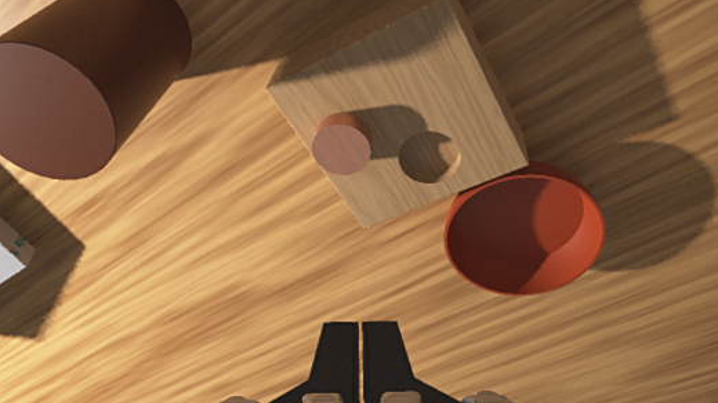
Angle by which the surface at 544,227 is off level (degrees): 0
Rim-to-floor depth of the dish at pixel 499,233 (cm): 1.9
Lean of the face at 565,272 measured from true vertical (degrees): 9
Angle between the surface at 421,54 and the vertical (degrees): 90
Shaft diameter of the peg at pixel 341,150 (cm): 2.4
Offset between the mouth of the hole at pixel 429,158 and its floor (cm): 0.8
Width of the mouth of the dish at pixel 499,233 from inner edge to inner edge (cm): 7.0
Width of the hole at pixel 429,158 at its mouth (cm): 2.6
